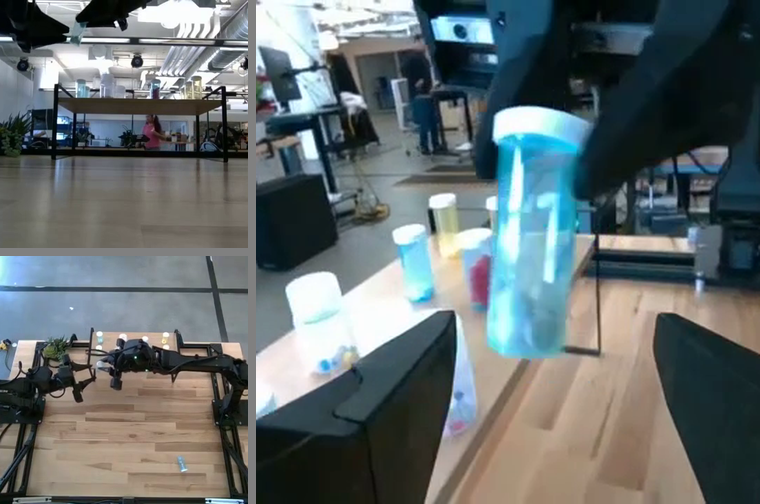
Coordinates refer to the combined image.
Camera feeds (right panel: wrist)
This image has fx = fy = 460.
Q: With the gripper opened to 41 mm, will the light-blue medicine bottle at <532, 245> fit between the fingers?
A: yes
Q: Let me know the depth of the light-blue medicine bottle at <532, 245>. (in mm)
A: 123 mm
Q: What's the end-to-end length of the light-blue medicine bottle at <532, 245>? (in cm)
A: 6.6 cm
